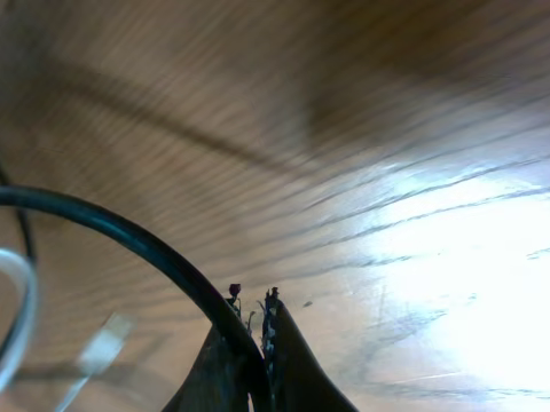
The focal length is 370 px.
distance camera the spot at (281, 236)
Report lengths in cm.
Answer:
15.3
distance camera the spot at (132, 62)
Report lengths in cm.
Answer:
14.4
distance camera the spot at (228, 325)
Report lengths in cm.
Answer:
7.4
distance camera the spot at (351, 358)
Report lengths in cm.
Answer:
16.7
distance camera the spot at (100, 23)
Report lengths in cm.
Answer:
14.1
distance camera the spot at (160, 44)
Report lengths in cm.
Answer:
13.6
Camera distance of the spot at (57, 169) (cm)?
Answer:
18.7
